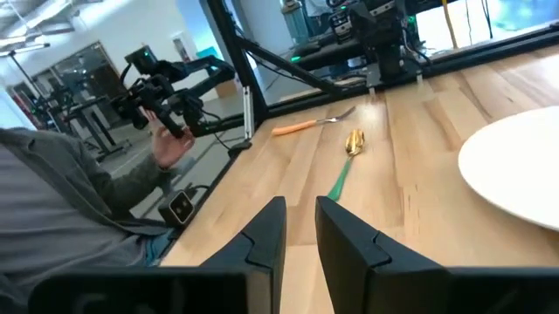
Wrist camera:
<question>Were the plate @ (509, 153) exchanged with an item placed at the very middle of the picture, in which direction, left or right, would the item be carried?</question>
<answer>right</answer>
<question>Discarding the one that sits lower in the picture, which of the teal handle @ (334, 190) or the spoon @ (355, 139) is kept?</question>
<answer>the spoon</answer>
